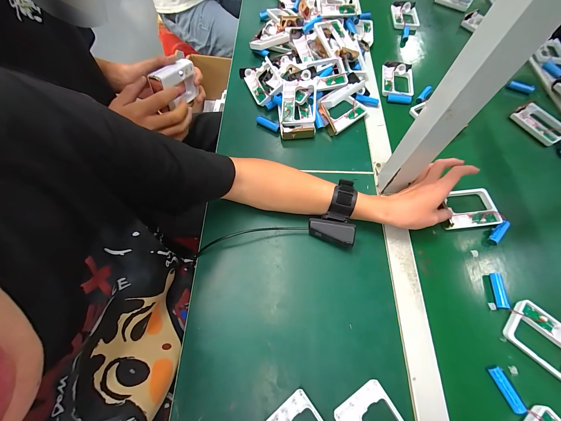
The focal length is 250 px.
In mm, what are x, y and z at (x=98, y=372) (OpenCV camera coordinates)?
(-185, 165, 250)

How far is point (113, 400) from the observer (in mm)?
247

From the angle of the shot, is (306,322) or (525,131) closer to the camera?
(306,322)

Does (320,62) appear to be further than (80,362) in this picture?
Yes

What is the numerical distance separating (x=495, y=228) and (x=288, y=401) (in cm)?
41.9

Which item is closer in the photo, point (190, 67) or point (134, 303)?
point (134, 303)

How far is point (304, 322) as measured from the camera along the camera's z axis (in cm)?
34.1

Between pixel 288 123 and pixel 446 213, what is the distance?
314 millimetres

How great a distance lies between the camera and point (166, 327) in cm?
35.1

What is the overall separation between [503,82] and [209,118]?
64.2 cm

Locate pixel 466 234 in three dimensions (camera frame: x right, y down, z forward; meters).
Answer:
(0.318, 0.041, 0.419)

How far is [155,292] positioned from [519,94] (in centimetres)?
86.5

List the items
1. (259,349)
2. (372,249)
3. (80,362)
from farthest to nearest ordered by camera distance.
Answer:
(372,249) > (259,349) > (80,362)

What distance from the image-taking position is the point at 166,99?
0.389 meters

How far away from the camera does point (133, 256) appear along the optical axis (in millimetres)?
259

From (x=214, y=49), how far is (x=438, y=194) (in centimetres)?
113.8

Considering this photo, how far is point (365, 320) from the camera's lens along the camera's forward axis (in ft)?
1.118

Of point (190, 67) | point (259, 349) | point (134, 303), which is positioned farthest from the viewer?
point (190, 67)

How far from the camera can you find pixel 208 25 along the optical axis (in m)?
1.038

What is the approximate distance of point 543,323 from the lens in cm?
34.6

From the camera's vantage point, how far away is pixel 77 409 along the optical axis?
0.220 m

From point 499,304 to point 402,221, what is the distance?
191 millimetres

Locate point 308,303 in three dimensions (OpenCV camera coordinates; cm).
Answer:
(4.0, 13.3, 35.1)
